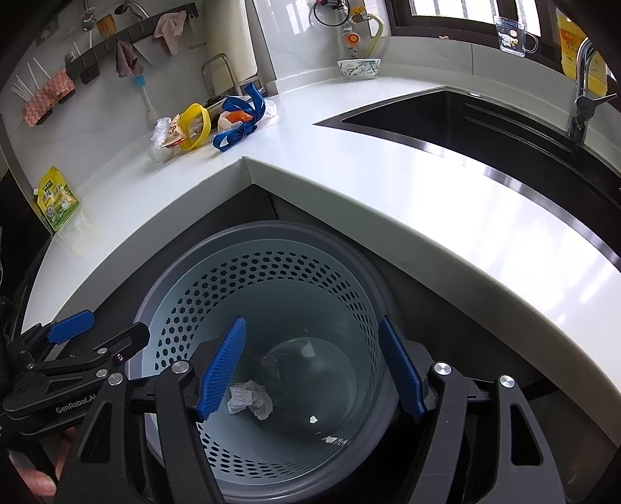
**For this image, is the crumpled white paper ball at pixel 250,399 less than 20 centimeters away from the camera? Answer in JSON.**
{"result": false}

**Distance of the spot at pixel 293,165 relative to the black sink at pixel 485,128? (in cm) Answer in JSON.**
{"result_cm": 46}

**At what distance from the camera does the spot at pixel 257,317 appear? (in cm) Answer in JSON.**
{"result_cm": 35}

**Does this frame include the grey perforated trash bin? Answer in JSON.**
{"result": true}

**Point to the blue ribbon. Answer in JSON.**
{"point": [246, 128]}

